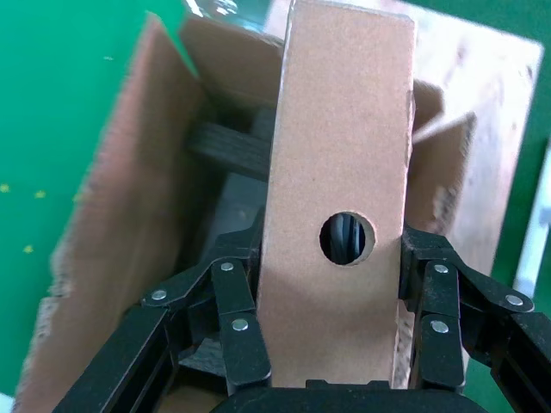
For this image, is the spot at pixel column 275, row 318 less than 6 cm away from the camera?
No.
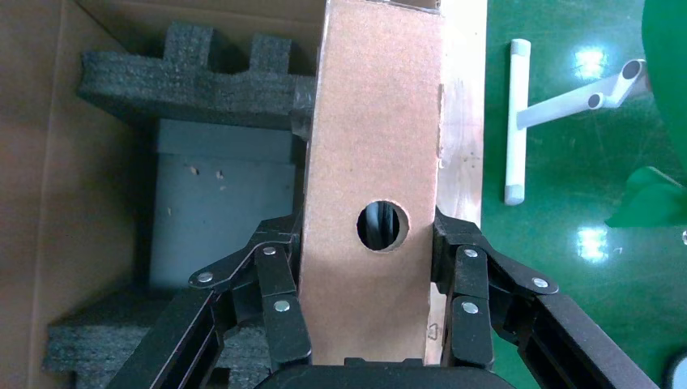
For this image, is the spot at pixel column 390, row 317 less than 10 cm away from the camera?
No.
